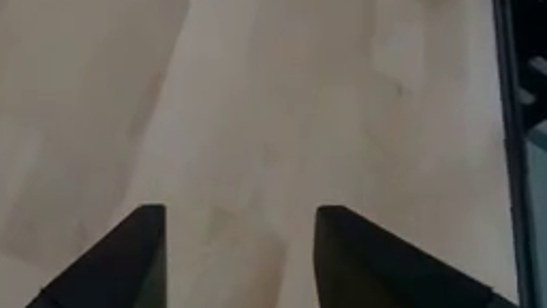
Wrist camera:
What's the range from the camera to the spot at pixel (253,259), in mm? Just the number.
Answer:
328
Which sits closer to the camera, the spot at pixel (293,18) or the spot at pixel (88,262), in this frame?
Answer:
spot at pixel (88,262)
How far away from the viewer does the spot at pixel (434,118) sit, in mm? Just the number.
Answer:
469
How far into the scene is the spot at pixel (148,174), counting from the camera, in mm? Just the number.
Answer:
315
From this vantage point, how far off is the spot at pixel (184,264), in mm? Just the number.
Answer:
305
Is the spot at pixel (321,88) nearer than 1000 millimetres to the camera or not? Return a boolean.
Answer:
True
